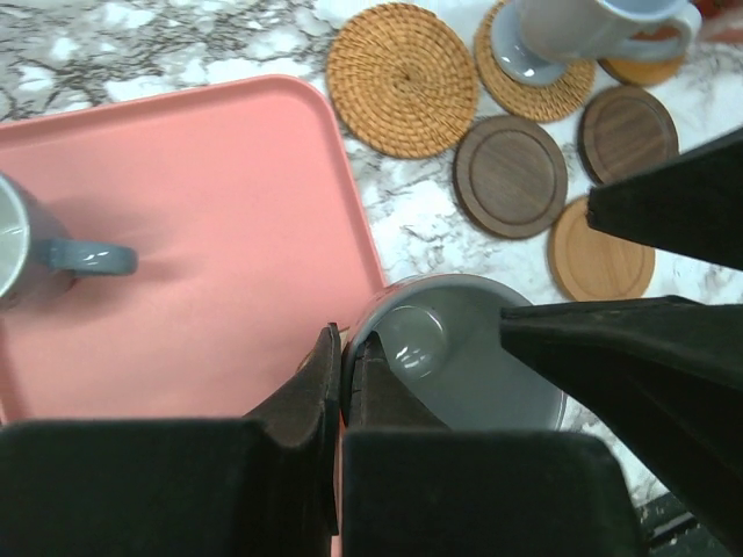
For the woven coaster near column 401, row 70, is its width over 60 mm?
Yes.

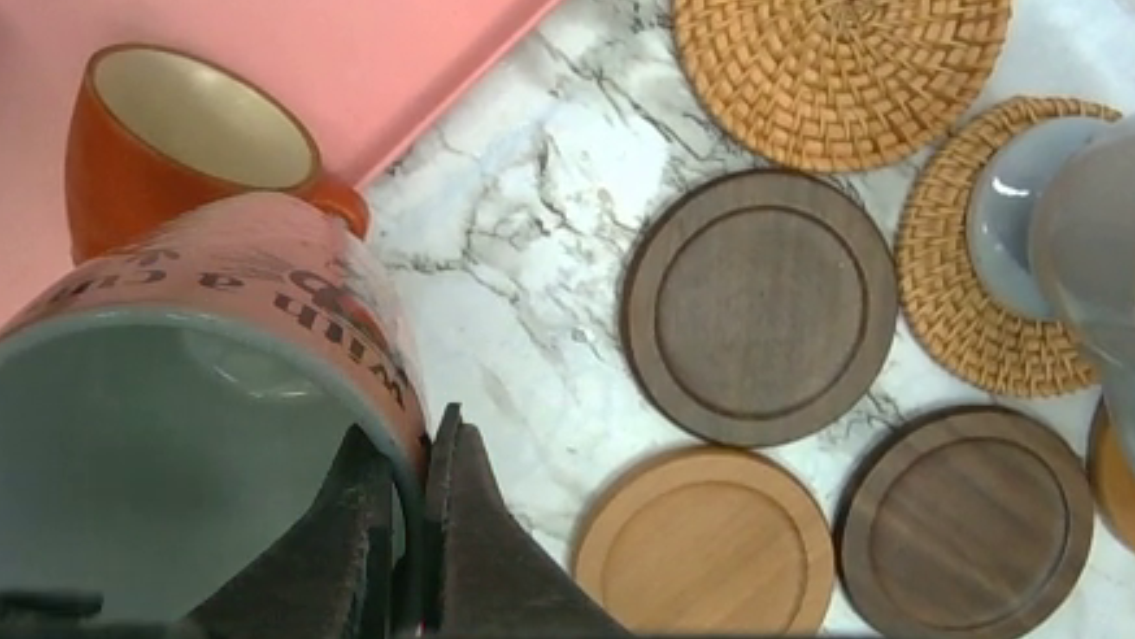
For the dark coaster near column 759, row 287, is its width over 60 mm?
Yes.

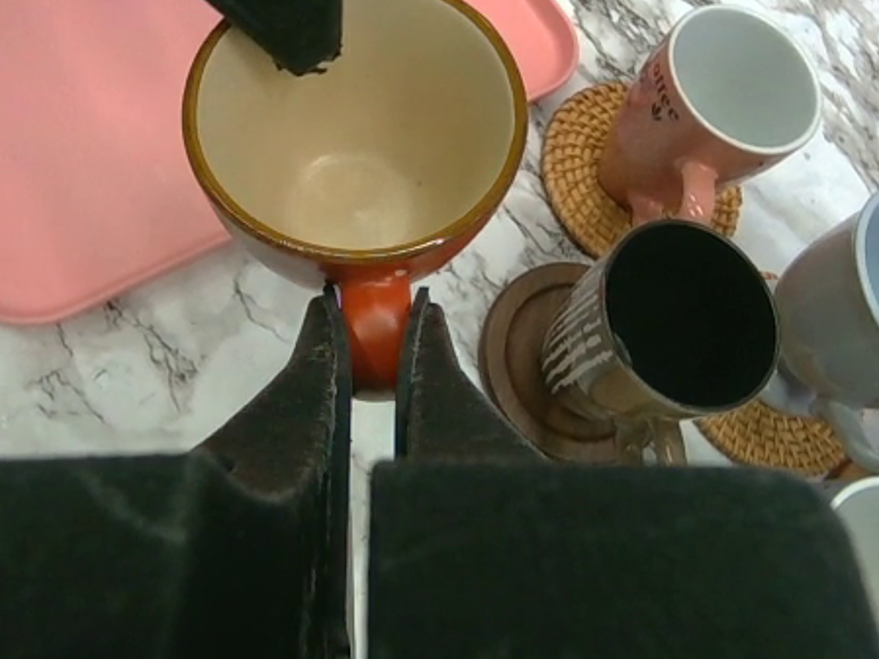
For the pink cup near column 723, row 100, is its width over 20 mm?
Yes.

